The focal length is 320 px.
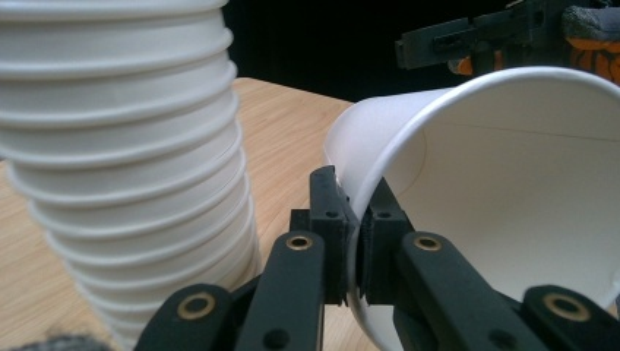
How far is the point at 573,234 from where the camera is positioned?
12.6 centimetres

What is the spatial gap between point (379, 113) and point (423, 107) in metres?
0.029

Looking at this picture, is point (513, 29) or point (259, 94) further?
point (259, 94)

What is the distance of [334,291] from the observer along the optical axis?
0.080m

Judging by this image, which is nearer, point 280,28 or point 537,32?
point 537,32

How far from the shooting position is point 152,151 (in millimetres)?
102

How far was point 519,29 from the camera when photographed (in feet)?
0.609

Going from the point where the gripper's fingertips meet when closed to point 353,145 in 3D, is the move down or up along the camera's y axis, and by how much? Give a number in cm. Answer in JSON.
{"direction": "up", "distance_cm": 1.8}

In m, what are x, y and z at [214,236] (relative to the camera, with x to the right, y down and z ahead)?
(-0.040, 0.025, 0.133)

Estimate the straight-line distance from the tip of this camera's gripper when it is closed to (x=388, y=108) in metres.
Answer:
0.035

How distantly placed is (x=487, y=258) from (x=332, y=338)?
11.0 centimetres

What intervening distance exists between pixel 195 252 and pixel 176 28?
0.275 feet

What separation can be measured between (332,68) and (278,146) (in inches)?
36.62

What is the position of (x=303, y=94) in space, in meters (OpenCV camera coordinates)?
(-0.013, -0.148, 0.577)

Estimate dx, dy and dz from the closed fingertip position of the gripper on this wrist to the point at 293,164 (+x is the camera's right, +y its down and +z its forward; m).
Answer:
(-0.030, -0.021, 0.268)

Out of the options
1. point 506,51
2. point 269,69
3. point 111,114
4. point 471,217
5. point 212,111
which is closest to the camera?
point 111,114

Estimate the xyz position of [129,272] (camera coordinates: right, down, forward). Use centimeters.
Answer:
(-7.0, 3.8, 12.2)

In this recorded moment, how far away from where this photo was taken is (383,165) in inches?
3.16

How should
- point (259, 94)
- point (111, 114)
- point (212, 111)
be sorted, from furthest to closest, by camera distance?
point (259, 94)
point (212, 111)
point (111, 114)

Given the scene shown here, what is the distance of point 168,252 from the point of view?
121mm

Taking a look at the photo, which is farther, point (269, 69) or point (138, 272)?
point (269, 69)

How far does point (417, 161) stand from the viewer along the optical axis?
0.672ft

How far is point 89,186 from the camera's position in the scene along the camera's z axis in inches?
3.99

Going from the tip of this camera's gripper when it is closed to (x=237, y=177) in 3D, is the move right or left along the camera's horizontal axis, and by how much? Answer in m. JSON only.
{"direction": "left", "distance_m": 0.041}

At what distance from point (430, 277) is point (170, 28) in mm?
100

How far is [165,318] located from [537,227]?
156 mm

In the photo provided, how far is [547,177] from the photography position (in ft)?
0.442
